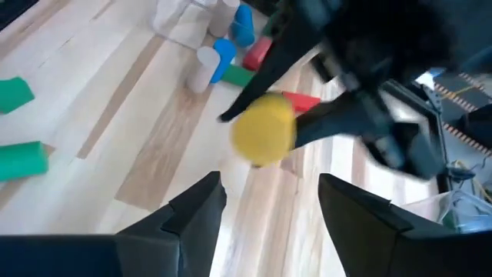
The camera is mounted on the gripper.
Considering only the image's vertical axis, to reach the blue cylinder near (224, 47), which way does the green bar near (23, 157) need to move?
Up
Determine whether the green bar must move left or right to become horizontally centred in the image.
Right
Would a person carrying the blue cylinder over to the green bar have to move it toward the right or the left side of the photo?
Left
Seen from the camera, does the green bar have to move closer or farther to get over to the blue cylinder?
Farther
